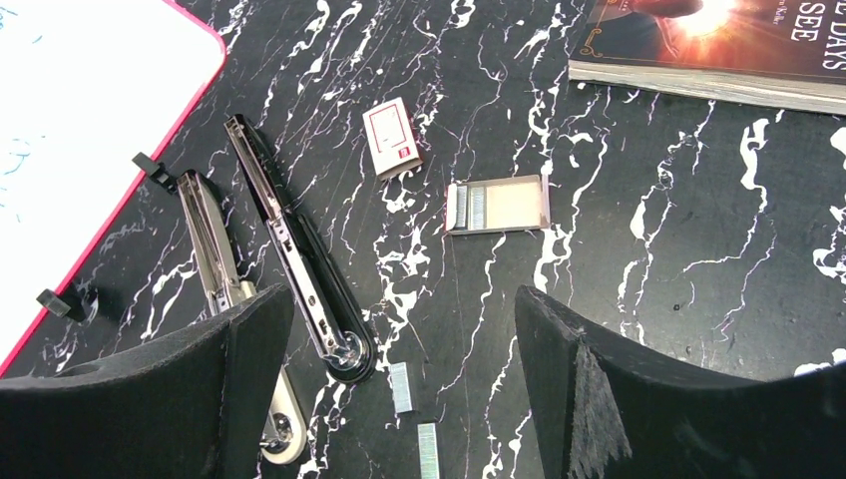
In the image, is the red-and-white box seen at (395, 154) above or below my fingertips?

In the image, the red-and-white box seen at (395, 154) is above the fingertips.

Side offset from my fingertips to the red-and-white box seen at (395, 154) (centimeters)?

About 1.3 cm to the left.

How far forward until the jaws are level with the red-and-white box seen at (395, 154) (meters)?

About 0.209 m.

